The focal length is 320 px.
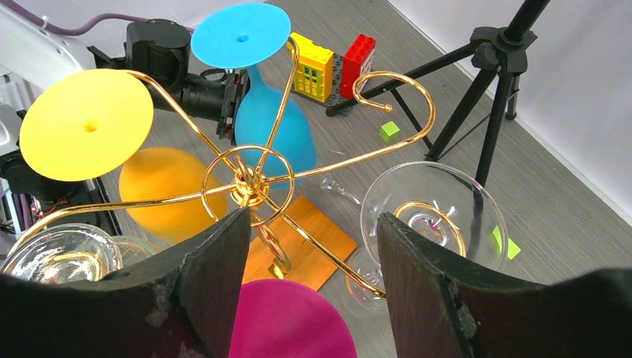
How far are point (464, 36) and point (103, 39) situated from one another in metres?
0.762

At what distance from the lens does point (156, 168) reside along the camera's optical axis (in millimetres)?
271

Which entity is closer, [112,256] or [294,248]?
[112,256]

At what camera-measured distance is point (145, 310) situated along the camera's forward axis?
0.198 ft

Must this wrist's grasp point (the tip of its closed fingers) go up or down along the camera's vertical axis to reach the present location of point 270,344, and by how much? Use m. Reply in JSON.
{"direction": "down", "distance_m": 0.056}

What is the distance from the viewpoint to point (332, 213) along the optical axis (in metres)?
0.529

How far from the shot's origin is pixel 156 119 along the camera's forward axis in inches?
23.83

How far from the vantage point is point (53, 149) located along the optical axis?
18.2cm

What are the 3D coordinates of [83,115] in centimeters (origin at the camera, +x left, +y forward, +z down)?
(14.2, 19.2, -3.9)

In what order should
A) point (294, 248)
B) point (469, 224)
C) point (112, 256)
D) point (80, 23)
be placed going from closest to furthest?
point (112, 256) → point (469, 224) → point (294, 248) → point (80, 23)

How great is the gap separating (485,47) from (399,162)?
27.2 cm

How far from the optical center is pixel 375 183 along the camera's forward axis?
174 mm

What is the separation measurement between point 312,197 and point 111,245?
1.307 ft

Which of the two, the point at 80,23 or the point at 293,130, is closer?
the point at 293,130

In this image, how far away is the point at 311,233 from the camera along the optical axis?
1.618 ft

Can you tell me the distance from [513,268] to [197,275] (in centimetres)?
53.9

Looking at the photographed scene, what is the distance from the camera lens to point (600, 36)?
1.514 feet

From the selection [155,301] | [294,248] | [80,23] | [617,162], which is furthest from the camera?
[80,23]

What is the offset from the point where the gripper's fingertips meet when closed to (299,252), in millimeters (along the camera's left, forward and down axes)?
(25, 331, 91)

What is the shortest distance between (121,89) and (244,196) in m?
0.101

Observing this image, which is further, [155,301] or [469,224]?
[469,224]

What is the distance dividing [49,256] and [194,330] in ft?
0.381

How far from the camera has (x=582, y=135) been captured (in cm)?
54.5

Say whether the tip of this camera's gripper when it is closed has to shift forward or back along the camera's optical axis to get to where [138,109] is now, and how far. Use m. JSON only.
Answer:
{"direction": "forward", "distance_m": 0.042}

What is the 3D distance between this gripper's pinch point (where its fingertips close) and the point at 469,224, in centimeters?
8.7

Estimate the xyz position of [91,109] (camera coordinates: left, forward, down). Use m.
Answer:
(0.138, 0.194, -0.043)

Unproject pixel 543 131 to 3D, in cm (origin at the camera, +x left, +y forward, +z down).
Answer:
(-42.3, 59.8, -9.1)
